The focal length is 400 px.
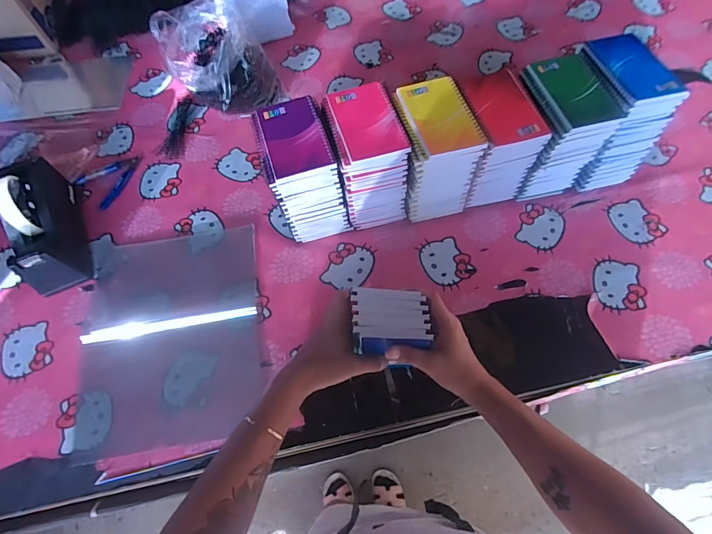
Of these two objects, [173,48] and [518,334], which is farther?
[173,48]

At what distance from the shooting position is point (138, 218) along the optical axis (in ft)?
2.27

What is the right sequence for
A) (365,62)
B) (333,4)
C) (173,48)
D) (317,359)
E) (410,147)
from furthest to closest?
(333,4) > (365,62) > (173,48) > (410,147) > (317,359)

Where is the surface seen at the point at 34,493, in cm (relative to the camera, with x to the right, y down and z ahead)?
(-40.4, 28.5, 50.0)

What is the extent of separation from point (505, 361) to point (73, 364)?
619 mm

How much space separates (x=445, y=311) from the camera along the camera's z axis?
1.533 feet

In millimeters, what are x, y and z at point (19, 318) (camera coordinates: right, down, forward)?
(-520, 79, 614)

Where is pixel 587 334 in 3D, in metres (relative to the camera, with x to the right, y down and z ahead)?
(0.331, 0.097, 0.569)

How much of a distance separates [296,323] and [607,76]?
1.835 ft

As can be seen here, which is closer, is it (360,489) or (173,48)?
(173,48)

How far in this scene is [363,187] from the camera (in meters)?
0.56

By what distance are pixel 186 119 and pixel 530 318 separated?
0.73 metres

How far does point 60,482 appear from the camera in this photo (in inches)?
19.74

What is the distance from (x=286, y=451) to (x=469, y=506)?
1000 millimetres

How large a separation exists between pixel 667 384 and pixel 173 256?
1647 millimetres

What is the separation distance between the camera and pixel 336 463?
130.6 centimetres

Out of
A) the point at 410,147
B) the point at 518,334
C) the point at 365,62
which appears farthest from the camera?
the point at 365,62

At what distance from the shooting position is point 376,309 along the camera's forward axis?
1.501 feet

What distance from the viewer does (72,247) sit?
64.0cm

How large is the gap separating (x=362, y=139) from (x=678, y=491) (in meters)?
1.57

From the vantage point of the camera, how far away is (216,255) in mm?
651

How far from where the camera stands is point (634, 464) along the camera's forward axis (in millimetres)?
1313

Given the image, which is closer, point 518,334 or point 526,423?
point 526,423
